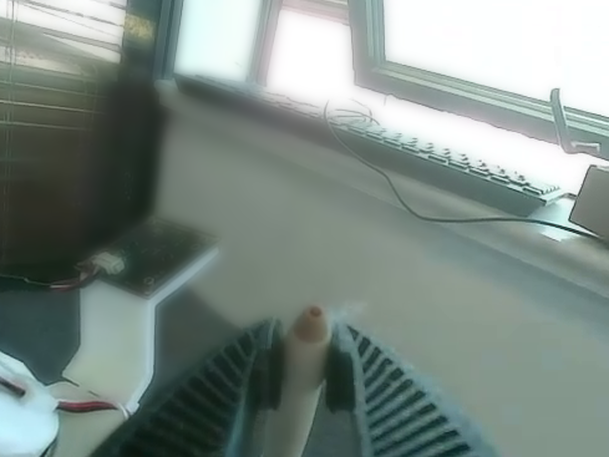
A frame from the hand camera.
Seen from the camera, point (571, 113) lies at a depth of seventy-eight centimetres.
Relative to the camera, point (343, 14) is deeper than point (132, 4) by forty-four centimetres.
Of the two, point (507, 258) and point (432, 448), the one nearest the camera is point (432, 448).
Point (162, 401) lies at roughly ten centimetres from the camera.
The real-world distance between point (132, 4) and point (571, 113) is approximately sixty-one centimetres.
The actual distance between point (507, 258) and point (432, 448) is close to forty-two centimetres.
